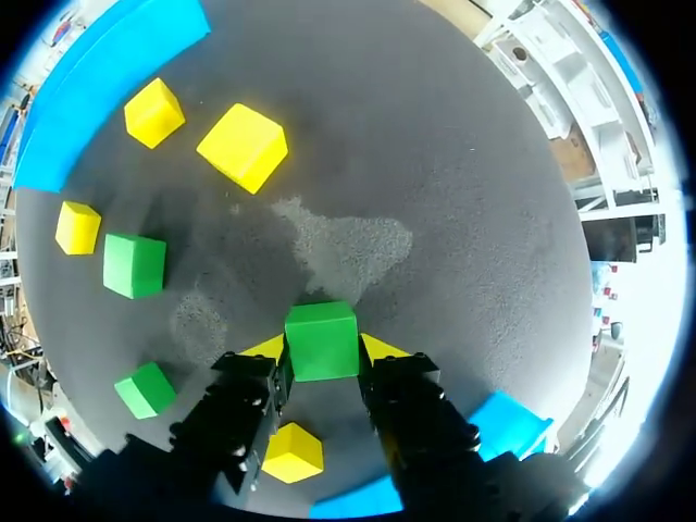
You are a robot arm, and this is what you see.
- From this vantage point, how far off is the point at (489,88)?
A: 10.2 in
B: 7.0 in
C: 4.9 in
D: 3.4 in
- C
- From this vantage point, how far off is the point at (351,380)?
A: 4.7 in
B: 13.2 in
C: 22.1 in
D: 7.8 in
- A
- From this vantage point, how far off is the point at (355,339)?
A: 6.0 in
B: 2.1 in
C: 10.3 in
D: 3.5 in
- D
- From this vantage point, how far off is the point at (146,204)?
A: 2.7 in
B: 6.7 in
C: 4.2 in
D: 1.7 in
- C
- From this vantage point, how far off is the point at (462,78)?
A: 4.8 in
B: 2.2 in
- A
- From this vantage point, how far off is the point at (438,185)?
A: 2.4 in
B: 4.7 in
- B
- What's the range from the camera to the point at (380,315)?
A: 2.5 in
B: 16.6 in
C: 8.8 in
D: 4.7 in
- D
